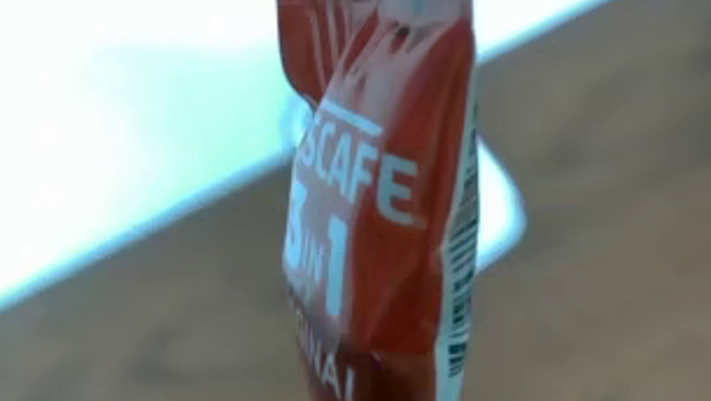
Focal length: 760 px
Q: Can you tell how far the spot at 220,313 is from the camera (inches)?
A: 20.2 in
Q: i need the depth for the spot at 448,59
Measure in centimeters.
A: 6.5 cm
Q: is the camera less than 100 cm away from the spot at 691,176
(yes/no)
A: yes
